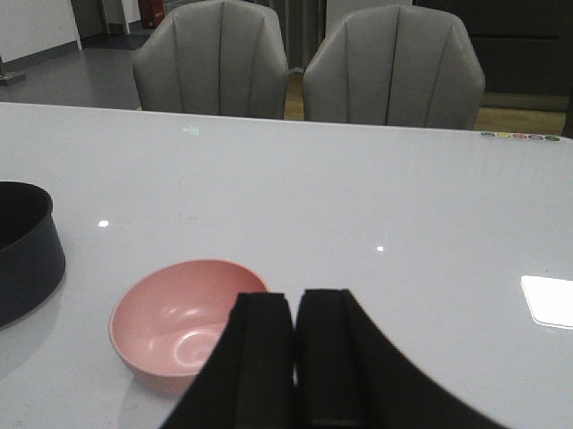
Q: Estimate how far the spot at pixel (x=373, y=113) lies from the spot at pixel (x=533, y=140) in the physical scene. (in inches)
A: roughly 20.4 in
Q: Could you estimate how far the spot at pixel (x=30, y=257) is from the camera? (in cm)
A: roughly 42.3 cm
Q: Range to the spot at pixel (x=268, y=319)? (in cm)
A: roughly 10.0 cm
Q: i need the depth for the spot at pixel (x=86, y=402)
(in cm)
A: roughly 36.1 cm
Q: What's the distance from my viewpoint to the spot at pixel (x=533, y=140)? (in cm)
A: roughly 79.9 cm
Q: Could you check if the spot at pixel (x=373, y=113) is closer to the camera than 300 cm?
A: yes
